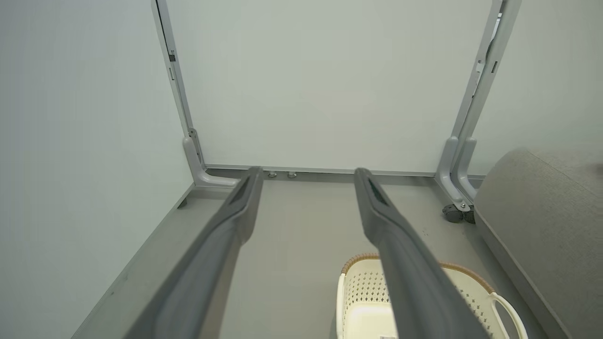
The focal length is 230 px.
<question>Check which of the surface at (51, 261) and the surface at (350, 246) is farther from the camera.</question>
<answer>The surface at (350, 246)</answer>
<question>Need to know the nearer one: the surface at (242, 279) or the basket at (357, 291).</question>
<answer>The basket at (357, 291)</answer>
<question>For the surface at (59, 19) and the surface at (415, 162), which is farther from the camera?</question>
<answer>The surface at (415, 162)</answer>
